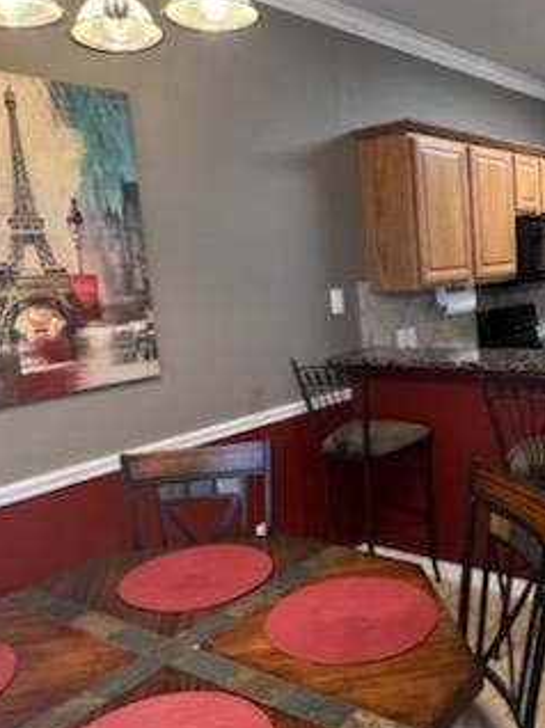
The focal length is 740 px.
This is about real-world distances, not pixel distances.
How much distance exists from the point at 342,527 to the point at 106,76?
2.17 meters

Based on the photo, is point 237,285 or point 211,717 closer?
point 211,717

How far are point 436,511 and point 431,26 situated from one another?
2477 mm

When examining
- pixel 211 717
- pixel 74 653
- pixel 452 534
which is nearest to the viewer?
pixel 211 717

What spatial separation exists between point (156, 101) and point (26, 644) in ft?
6.41

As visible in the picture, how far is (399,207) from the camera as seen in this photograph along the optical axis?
347cm

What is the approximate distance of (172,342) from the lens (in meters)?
2.86

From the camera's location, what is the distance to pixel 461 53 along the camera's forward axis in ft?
13.9

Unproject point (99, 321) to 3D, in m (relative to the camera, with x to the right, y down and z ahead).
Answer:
(-0.56, -0.14, 2.62)

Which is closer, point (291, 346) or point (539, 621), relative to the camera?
point (539, 621)

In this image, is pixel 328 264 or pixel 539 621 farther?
pixel 328 264

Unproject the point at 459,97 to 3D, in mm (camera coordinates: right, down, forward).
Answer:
(1153, -1615, 4367)

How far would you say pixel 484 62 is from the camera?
14.5 feet

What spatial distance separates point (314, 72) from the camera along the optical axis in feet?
11.2

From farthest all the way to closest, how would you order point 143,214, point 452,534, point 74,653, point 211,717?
point 452,534 → point 143,214 → point 74,653 → point 211,717

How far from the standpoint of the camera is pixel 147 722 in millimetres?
1231

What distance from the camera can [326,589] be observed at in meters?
1.61

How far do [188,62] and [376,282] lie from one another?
1.34 meters

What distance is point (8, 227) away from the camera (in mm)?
2387

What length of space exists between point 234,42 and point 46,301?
1360 mm

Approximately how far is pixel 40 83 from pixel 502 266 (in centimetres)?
259

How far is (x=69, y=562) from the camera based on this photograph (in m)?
2.59

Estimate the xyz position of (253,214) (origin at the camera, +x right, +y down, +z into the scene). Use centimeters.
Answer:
(-6, -63, 315)
